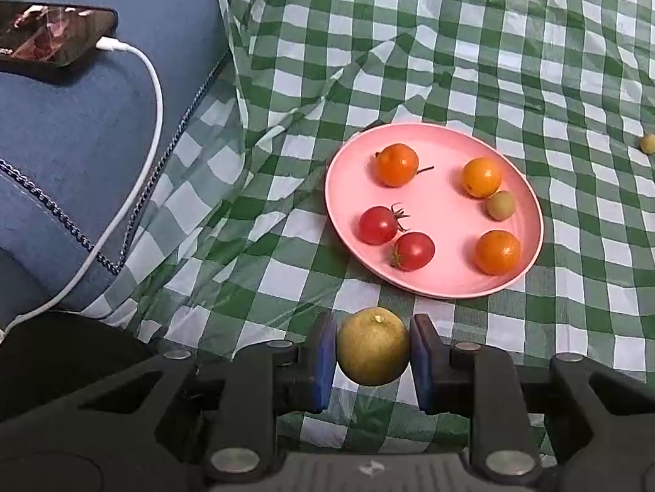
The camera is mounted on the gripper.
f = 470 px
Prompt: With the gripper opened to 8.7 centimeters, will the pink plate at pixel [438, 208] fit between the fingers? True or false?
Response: False.

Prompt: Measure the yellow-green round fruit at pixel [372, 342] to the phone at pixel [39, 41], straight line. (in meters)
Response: Approximately 0.304 meters.

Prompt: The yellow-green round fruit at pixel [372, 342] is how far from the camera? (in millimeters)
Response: Approximately 124 millimeters.

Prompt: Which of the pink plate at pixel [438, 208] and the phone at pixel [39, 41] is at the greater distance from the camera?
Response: The pink plate.

